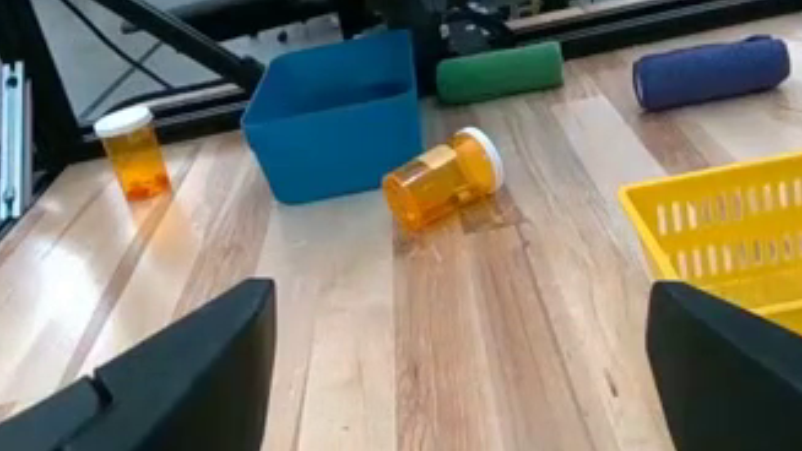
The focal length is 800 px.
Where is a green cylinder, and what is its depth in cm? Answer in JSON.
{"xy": [499, 72], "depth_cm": 69.2}
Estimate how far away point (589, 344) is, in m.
0.37
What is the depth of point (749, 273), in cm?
37.6
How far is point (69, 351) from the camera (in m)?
0.46
